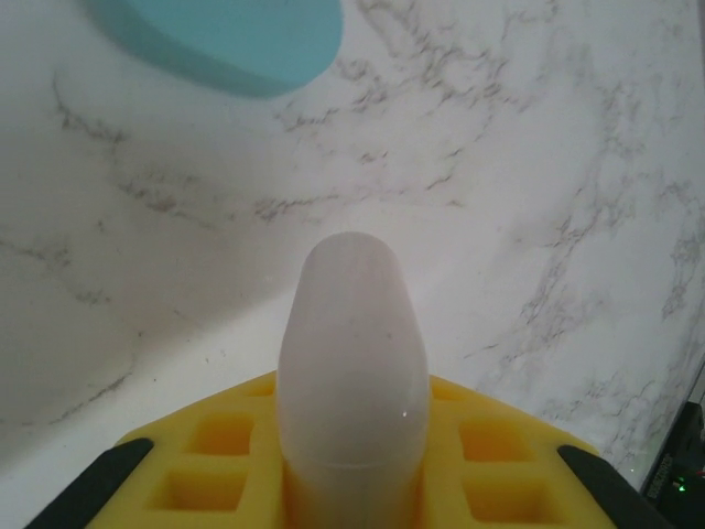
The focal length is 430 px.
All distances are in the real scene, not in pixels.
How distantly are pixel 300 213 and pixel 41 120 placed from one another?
2.72 inches

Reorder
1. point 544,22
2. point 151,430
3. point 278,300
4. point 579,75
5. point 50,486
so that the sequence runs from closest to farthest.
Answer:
1. point 151,430
2. point 50,486
3. point 278,300
4. point 544,22
5. point 579,75

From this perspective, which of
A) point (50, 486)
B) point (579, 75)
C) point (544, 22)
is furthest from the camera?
point (579, 75)

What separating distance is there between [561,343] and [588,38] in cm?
18.3

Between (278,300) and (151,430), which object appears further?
(278,300)

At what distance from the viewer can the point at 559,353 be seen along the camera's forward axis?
24.5 centimetres

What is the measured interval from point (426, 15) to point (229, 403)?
0.536 feet

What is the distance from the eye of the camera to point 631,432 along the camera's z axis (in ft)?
1.046

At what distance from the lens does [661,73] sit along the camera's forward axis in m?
0.335

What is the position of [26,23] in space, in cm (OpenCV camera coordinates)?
(-7.0, -5.2, 9.3)

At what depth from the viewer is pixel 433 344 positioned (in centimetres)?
17.7

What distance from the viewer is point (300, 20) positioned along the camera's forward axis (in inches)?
4.21

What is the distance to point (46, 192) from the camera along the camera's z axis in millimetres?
96

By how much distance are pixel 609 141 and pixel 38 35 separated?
0.994ft

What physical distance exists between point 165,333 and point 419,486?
0.261 ft

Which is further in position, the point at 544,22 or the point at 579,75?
the point at 579,75

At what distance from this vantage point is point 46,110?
95mm

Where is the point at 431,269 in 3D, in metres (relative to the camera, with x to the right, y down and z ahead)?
(0.033, 0.002, 0.175)

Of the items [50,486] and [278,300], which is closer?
[50,486]

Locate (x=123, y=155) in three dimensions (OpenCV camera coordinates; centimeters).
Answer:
(-5.5, -2.7, 10.5)

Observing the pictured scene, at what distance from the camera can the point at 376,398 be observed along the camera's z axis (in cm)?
5.7

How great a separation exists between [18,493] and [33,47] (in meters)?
0.098

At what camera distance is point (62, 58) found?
97 mm
